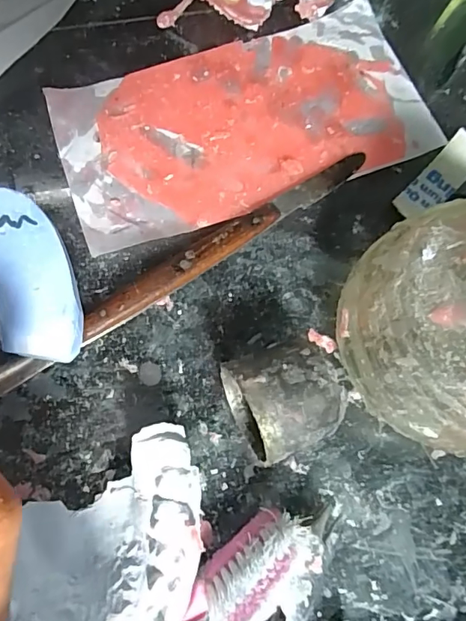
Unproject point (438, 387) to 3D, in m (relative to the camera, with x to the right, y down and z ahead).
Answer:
(0.053, 0.019, 0.139)

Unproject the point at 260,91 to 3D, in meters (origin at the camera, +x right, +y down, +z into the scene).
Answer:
(0.011, -0.091, 0.195)

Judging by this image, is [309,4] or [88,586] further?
[309,4]

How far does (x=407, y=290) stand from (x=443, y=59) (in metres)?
0.171

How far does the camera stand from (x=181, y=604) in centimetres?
14.2

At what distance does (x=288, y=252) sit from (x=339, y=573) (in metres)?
0.106

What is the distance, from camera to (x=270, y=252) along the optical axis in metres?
0.186

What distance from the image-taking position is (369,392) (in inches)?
6.32

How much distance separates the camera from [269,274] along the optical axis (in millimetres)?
185

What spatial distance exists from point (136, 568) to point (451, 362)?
103 millimetres

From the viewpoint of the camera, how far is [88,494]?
158mm

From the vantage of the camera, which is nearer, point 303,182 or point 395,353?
point 395,353

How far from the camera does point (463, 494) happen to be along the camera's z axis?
0.581ft

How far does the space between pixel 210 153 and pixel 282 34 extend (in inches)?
2.73

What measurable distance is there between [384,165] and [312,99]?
0.039 m

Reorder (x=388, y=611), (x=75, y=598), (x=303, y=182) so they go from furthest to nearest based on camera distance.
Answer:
(x=303, y=182), (x=388, y=611), (x=75, y=598)

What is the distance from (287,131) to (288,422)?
11.4cm

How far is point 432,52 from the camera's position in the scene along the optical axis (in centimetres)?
25.3

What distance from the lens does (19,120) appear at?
0.602 ft

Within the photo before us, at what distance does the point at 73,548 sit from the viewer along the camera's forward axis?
0.493ft

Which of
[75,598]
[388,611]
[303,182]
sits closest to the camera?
[75,598]

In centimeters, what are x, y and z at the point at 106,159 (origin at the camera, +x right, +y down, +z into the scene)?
(-5.0, -5.9, 18.1)

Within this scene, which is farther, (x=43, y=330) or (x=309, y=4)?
(x=309, y=4)
